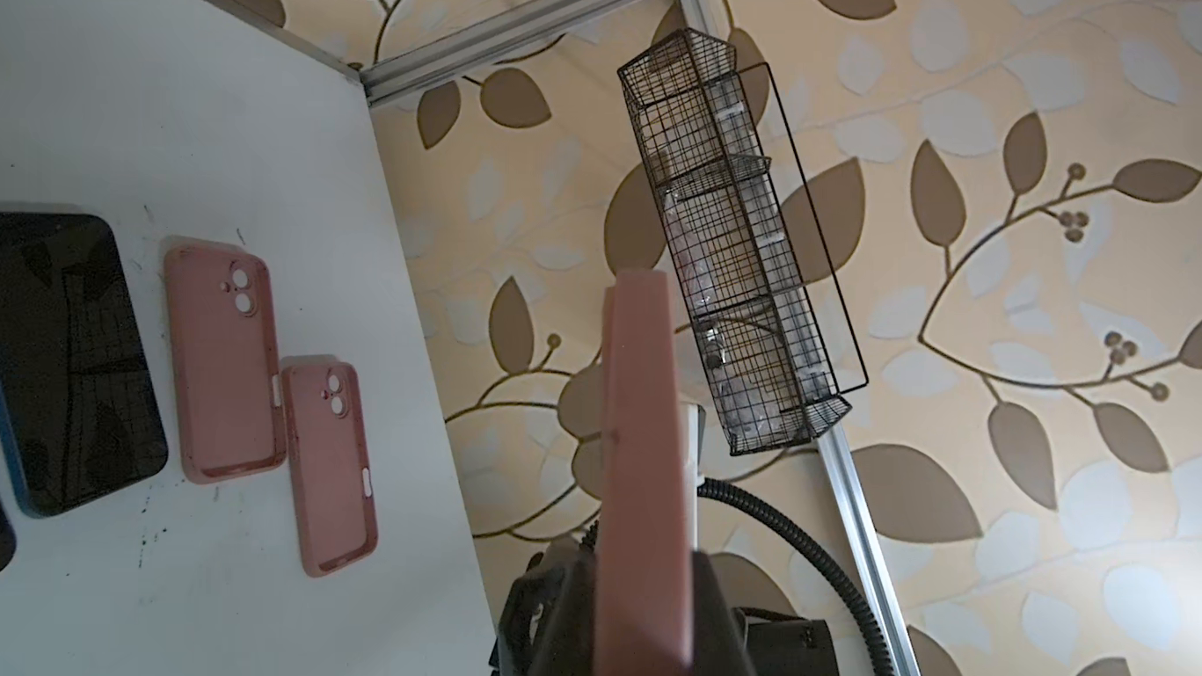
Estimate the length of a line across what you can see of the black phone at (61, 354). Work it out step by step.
Physical size ≈ 14.6 cm
Opposite edges: (26, 213), (98, 497)
Size in the image = √((98 - 26)² + (497 - 213)²) = 293 px
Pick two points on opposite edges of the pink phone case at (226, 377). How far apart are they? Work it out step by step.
Physical size ≈ 15.3 cm
Opposite edges: (214, 244), (236, 475)
Size in the image = √((236 - 214)² + (475 - 244)²) = 232 px
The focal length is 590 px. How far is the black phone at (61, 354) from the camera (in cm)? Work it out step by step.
Depth = focal length · physical size / size in the image = 590 · 14.6 / 293 = 29.4 cm
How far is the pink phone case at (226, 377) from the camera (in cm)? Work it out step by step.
Depth = focal length · physical size / size in the image = 590 · 15.3 / 232 = 38.9 cm
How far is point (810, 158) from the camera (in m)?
0.673
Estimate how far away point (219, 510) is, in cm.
37.7
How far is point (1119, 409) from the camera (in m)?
0.608
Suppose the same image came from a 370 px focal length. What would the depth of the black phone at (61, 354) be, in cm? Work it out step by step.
Depth = focal length · physical size / size in the image = 370 · 14.6 / 293 = 18.4 cm
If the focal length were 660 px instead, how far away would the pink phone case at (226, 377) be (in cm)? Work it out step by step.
Depth = focal length · physical size / size in the image = 660 · 15.3 / 232 = 43.5 cm
